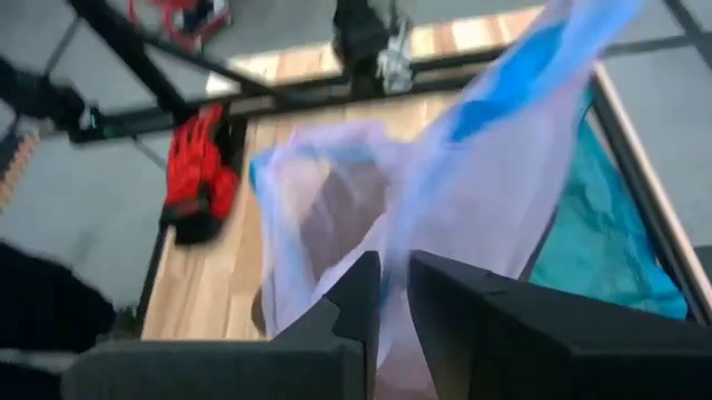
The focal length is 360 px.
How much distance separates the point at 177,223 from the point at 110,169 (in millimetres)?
1559

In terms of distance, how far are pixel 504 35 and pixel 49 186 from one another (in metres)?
2.178

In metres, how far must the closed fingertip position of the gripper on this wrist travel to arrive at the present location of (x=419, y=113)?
0.570

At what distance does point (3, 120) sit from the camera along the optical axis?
2.111m

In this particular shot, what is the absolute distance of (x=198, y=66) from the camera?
0.591 m

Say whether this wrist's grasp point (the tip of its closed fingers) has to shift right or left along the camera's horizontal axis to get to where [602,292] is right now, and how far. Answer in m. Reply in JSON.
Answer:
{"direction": "right", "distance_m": 0.289}

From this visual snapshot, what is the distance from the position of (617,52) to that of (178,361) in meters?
2.063

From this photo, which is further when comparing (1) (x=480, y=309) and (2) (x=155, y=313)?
(2) (x=155, y=313)

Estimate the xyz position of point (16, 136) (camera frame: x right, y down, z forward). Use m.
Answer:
(-1.939, -0.375, 2.020)

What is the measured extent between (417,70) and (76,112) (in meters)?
0.679

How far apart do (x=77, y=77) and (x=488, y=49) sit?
258.7cm

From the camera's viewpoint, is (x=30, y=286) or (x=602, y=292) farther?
(x=30, y=286)

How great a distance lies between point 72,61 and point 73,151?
852 millimetres

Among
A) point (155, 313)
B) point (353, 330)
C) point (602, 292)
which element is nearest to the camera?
point (353, 330)

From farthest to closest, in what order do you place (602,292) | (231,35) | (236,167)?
(231,35) > (236,167) > (602,292)

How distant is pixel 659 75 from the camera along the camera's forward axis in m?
1.490

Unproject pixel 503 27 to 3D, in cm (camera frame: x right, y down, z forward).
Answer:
(28.6, -34.3, 69.9)

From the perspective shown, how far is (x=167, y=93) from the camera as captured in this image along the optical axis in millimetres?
643

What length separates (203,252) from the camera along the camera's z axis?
0.591 metres

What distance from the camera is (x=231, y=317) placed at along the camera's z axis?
1.734 ft

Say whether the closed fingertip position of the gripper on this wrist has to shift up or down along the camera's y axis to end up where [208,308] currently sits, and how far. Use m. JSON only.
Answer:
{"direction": "down", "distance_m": 0.143}

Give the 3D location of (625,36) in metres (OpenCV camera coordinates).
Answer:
(1.225, -0.758, 1.621)

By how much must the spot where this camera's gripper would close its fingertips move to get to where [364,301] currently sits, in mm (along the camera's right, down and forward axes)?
(-9, 2, -35)

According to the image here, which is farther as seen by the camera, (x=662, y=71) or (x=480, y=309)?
(x=662, y=71)

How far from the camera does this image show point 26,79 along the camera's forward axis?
62.3 cm

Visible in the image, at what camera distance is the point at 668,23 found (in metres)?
1.609

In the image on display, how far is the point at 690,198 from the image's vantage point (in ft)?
4.019
